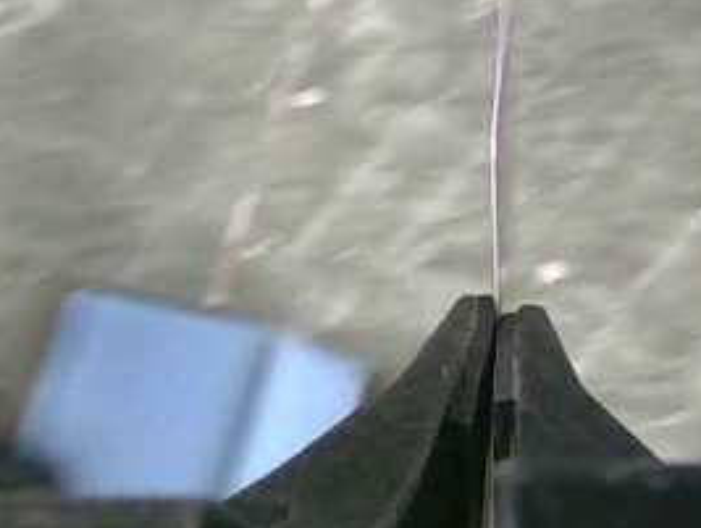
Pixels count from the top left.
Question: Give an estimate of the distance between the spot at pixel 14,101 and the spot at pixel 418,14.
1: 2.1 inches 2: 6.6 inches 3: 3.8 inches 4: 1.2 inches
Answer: 2

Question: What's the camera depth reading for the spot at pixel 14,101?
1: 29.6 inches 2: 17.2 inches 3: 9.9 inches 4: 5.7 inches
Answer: 2

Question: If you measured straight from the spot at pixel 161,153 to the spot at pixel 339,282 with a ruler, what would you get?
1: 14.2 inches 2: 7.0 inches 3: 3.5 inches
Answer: 3

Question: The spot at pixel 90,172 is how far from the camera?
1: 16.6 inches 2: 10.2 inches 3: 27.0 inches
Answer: 1

